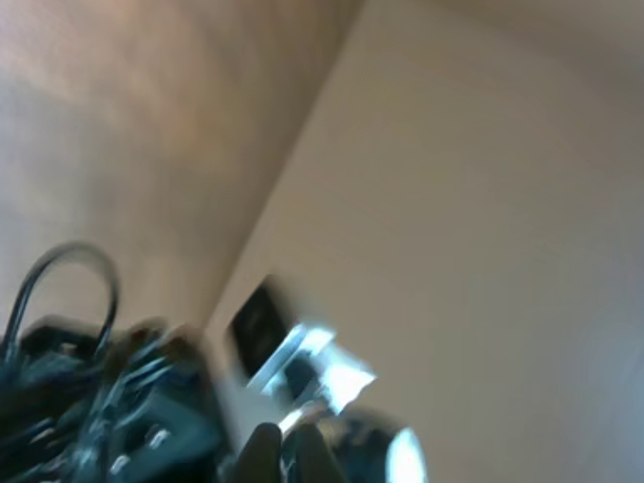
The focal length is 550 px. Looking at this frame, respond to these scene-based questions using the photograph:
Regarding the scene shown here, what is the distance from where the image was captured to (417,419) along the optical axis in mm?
896

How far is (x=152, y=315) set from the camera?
2.136ft

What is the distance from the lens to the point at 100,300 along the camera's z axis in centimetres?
49.7

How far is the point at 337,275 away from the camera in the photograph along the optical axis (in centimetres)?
91.5

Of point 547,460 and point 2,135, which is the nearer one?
point 2,135

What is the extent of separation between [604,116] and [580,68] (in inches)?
3.29

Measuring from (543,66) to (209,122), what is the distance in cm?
59.0

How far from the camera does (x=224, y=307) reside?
3.070ft

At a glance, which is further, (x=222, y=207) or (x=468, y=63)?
(x=468, y=63)

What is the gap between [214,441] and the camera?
232 millimetres

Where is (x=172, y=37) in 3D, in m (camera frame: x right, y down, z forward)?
(-0.112, -0.152, 0.406)

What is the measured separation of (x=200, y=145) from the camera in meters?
0.551

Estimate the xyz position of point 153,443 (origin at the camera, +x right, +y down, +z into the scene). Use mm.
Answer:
(-71, 85, 224)

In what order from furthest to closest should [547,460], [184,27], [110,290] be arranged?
1. [547,460]
2. [110,290]
3. [184,27]

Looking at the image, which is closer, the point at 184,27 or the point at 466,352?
the point at 184,27

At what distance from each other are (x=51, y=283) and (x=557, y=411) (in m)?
0.773

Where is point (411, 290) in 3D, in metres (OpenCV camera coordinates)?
(0.145, 0.080, 0.902)

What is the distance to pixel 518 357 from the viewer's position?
87.8cm

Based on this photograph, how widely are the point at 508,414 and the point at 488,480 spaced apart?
112 mm

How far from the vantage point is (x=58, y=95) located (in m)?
0.318

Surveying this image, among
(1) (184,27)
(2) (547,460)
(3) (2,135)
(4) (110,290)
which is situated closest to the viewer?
(3) (2,135)

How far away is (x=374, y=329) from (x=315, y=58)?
0.434m

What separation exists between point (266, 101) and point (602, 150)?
1.773ft
